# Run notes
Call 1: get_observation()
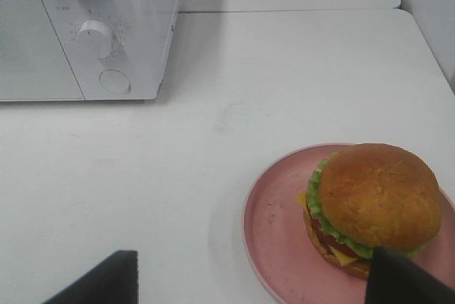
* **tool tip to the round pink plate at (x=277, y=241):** 27.5 centimetres.
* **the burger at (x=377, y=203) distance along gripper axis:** 17.6 centimetres.
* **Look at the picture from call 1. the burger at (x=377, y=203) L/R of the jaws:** Right.
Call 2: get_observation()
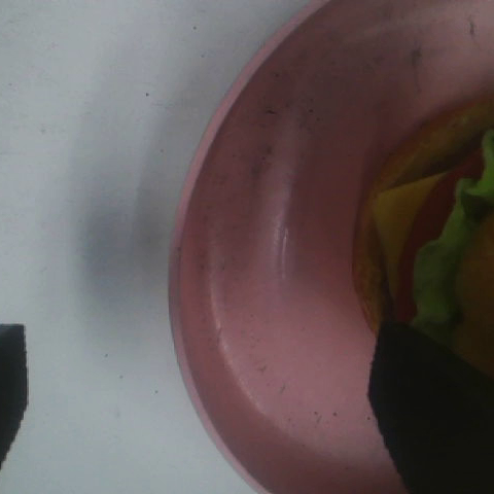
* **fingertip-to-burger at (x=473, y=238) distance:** 7.0 centimetres.
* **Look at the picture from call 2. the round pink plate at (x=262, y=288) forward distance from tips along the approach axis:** 6.4 centimetres.
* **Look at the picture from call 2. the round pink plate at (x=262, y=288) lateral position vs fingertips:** 2.4 centimetres right.
